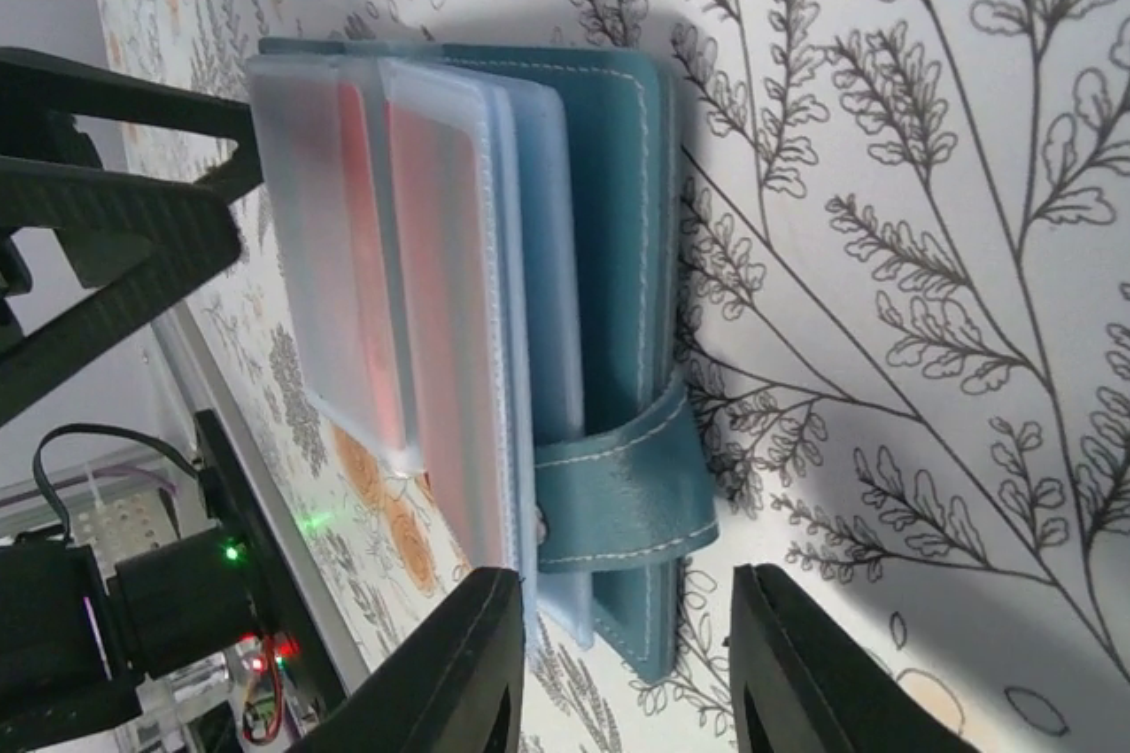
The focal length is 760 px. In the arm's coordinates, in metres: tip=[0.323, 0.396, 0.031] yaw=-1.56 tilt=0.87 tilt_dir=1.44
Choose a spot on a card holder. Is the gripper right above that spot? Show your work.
Card holder: pixel (626, 505)
Spot straight below the gripper: (755, 538)
Offset right in the picture ≈ -0.012 m
Offset up in the picture ≈ 0.006 m
Picture right, in the arm's axes = (cos(yaw), sin(yaw)) = (cos(-1.56), sin(-1.56)) = (0.011, -1.000)
Picture up, in the arm's axes = (-sin(yaw), cos(yaw)) = (1.000, 0.011)
Move = offset right × picture right + offset up × picture up = -0.012 × (0.011, -1.000) + 0.006 × (1.000, 0.011) = (0.006, 0.012) m
Target = tip + move = (0.323, 0.396) + (0.006, 0.012) = (0.329, 0.408) m
Distance to move = √(0.006² + 0.012²) = 0.013 m
Lined up (within 0.02 m)? 0.013 < 0.02, so yes
